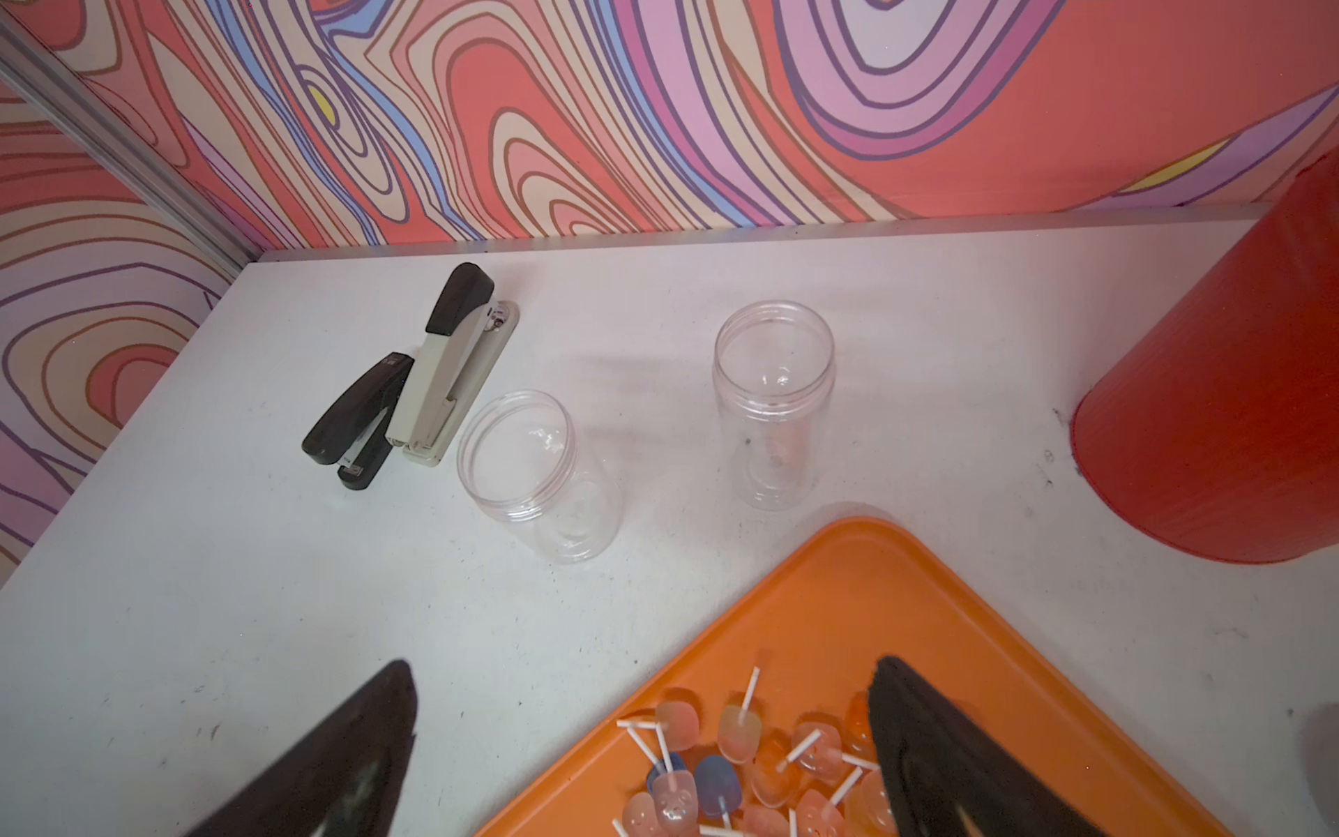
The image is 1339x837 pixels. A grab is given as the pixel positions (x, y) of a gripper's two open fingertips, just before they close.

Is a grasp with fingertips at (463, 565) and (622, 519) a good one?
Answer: No

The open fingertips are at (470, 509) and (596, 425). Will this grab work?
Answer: Yes

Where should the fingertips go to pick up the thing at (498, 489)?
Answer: [[476, 530], [590, 416]]

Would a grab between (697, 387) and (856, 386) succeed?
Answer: Yes

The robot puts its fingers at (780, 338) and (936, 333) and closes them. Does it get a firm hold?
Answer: No

